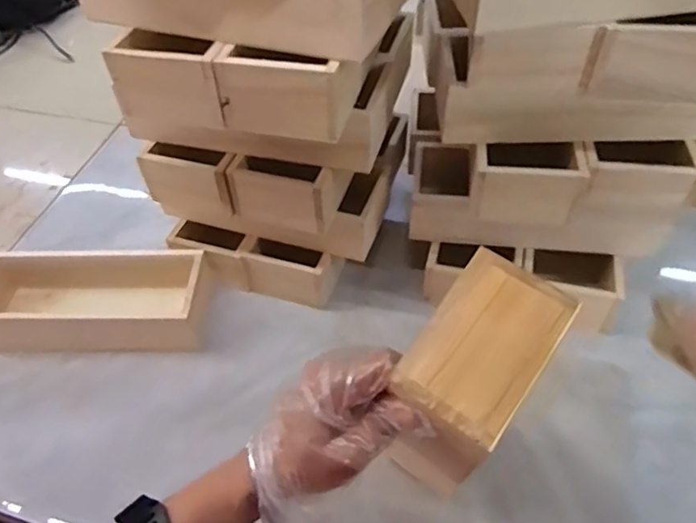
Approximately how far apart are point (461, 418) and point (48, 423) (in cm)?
50.1

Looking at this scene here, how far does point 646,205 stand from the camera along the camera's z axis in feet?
1.880

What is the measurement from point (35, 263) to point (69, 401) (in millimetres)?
186

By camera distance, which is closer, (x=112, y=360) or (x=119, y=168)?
(x=112, y=360)

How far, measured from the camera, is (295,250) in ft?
2.169

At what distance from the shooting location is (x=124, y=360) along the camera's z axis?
64.3 centimetres

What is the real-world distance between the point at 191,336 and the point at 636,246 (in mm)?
503

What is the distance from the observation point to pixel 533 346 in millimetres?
312

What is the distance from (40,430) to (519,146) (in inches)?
23.16

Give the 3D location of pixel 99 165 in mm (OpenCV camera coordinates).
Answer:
(-405, -156, 900)

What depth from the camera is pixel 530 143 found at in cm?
57.4

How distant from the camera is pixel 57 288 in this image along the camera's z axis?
2.325ft

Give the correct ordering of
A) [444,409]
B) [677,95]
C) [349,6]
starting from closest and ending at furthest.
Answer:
[444,409] → [349,6] → [677,95]

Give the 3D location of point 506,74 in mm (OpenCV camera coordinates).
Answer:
(139, -164, 507)

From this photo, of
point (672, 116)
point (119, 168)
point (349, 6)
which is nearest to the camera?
point (349, 6)

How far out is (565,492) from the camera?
1.752ft

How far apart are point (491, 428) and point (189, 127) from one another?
39.3 cm

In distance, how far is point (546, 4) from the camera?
1.474 ft

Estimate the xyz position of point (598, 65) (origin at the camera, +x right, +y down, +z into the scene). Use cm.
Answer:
(20.7, -16.2, 48.2)

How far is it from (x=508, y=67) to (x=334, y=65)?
163mm

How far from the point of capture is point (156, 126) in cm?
52.9

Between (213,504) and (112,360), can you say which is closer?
(213,504)

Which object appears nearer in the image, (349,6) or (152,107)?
(349,6)
